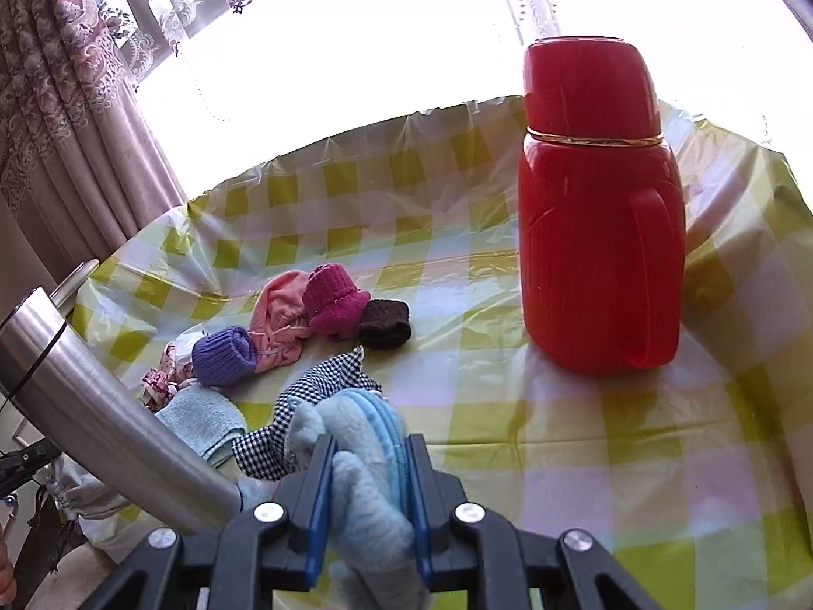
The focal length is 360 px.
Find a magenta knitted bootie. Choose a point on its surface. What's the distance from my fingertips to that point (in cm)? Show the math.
Where the fingertips would meet: at (374, 452), depth ≈ 12.9 cm
Magenta knitted bootie: at (334, 297), depth ≈ 34.1 cm
Forward = object depth - fingertip depth = 34.1 - 12.9 = 21.2 cm
Right of the fingertips ≈ -3.7 cm
Down from the fingertips ≈ -9.0 cm
Total distance = sqrt(forward^2 + right^2 + down^2) = sqrt(21.2^2 + (-3.7)^2 + (-9.0)^2) = 23.3 cm
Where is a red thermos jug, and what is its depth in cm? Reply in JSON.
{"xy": [596, 212], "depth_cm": 15.8}
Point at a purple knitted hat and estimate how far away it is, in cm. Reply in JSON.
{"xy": [223, 355], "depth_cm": 33.4}
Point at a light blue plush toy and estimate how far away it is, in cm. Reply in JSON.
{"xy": [366, 457], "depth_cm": 10.1}
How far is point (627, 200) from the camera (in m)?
0.140
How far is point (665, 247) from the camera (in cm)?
13.1
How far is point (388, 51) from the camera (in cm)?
44.4
